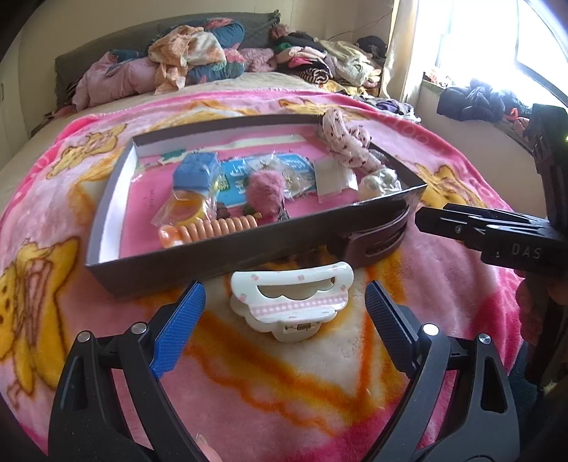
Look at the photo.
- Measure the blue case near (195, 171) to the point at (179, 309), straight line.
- 0.110 m
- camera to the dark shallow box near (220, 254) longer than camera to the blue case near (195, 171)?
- No
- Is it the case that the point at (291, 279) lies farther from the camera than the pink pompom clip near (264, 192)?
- No
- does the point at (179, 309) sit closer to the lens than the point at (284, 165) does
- Yes
